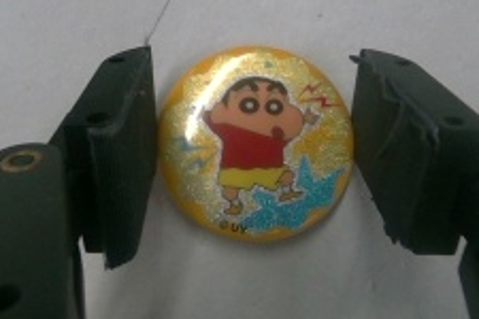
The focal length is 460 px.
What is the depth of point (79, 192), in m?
0.077
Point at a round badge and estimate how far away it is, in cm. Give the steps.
Location: (256, 124)
Endpoints: (256, 47), (256, 241)
Size in pixels = 241 − 47 = 194 px
Actual size ≈ 4.0 cm
Depth = focal length × actual size ÷ size in pixels = 460 × 4.0 ÷ 194 = 9.5 cm
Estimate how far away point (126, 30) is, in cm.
11.6
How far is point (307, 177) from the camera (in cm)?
9.2
